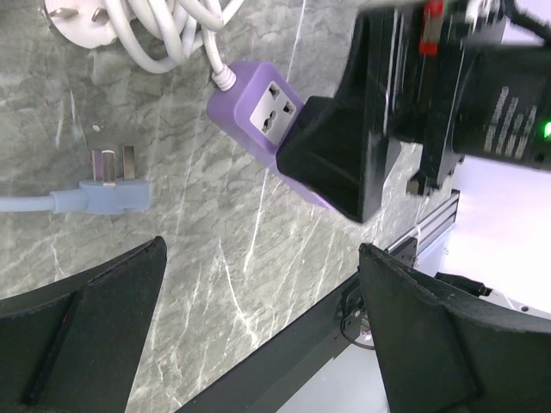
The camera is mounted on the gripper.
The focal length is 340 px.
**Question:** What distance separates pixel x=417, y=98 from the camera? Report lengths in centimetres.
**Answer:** 16.2cm.

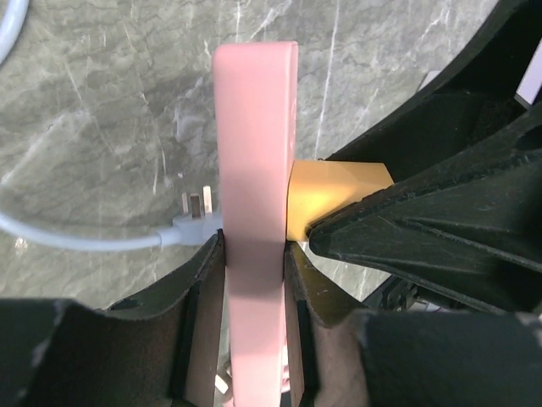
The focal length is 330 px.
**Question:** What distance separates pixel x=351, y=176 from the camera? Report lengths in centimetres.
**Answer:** 13.5cm.

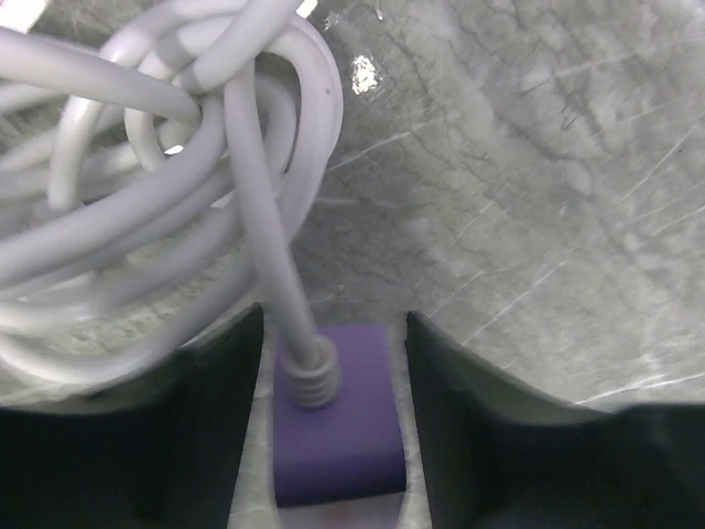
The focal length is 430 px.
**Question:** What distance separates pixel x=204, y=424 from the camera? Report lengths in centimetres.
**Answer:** 9.3cm.

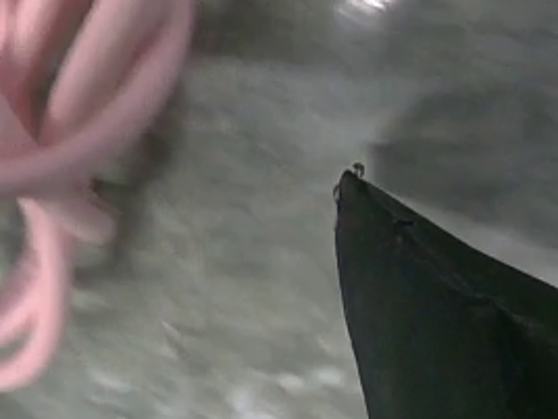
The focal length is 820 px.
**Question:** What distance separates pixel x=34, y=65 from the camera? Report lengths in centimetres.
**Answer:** 13.6cm.

